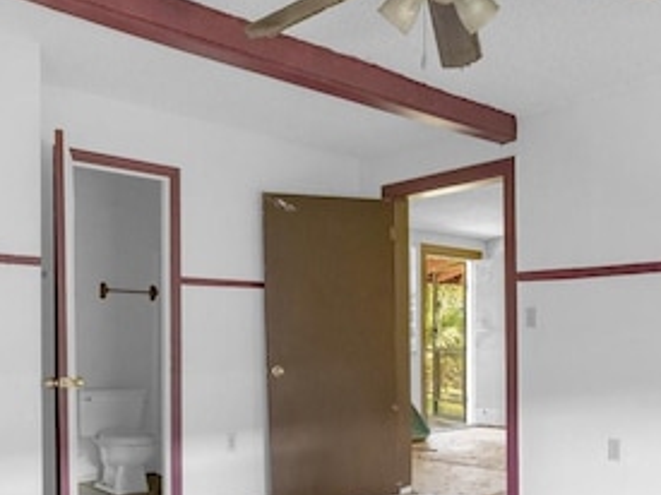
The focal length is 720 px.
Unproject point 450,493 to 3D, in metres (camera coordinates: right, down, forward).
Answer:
(0.85, 1.75, 4.84)

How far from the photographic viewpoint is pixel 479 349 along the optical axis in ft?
28.4

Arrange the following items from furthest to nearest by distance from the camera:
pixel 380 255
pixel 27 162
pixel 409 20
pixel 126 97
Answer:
pixel 380 255 > pixel 126 97 > pixel 27 162 > pixel 409 20

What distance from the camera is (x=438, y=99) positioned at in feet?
12.9

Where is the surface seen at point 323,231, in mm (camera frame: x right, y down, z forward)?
(-40, -82, 4773)

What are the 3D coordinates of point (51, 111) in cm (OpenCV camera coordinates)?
(-142, -67, 387)

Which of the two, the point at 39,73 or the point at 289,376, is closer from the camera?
the point at 39,73

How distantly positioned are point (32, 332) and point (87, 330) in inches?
96.3

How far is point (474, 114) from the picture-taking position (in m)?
4.09

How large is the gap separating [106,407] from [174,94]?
2.50 m

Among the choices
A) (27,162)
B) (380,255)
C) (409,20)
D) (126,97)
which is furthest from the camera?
(380,255)

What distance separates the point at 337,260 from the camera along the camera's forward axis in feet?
15.7

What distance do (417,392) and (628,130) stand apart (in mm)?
4937

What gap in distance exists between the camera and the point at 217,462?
4279mm

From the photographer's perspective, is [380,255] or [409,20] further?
[380,255]

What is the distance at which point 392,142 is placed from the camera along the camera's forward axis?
4.88m

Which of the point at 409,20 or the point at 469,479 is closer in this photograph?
the point at 409,20

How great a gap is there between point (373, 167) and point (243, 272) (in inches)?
52.6

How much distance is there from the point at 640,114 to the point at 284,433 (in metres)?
2.76

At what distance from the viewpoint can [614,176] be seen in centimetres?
384

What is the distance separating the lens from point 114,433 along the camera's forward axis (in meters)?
5.14

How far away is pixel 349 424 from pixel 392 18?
3.07 m

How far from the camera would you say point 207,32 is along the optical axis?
300cm
